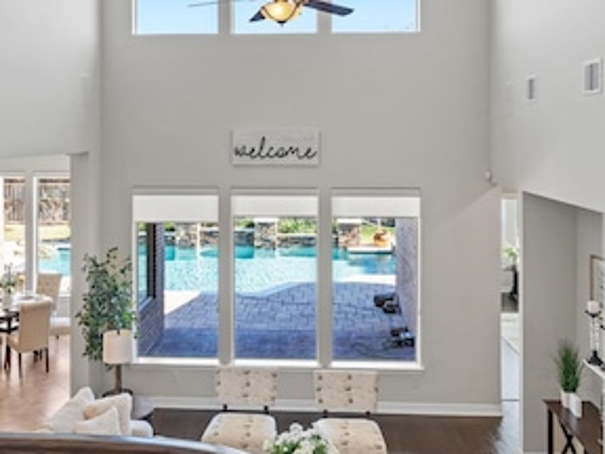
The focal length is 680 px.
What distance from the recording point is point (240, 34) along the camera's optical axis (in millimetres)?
7504

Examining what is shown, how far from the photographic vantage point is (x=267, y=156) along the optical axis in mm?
7702

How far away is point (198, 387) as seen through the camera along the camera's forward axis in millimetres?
8018

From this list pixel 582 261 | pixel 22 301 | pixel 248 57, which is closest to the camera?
pixel 582 261

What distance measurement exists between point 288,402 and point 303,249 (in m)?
1.73

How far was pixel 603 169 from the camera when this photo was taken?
4509 mm

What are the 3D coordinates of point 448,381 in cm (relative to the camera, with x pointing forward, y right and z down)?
(792, 161, 169)

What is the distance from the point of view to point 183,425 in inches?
295

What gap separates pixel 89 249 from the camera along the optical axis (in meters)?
7.41

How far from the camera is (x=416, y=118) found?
7625 millimetres

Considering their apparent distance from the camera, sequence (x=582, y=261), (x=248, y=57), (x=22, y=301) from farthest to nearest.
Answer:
(x=22, y=301), (x=248, y=57), (x=582, y=261)

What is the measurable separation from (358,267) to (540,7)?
3539mm

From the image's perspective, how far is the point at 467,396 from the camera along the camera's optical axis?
26.0ft

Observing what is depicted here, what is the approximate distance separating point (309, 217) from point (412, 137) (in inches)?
58.5

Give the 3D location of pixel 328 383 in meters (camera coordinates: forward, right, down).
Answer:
(7.09, 0.25, 1.55)

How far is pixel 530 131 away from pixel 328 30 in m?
2.62

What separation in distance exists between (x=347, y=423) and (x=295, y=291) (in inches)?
78.0

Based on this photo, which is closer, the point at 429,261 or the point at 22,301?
the point at 429,261

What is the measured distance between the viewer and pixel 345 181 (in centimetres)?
774

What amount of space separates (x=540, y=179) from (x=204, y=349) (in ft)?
14.1

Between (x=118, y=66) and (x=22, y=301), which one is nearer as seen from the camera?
(x=118, y=66)

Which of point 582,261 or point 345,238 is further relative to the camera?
point 345,238

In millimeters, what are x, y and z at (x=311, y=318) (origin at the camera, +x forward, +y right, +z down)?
(8060, 97, 1034)
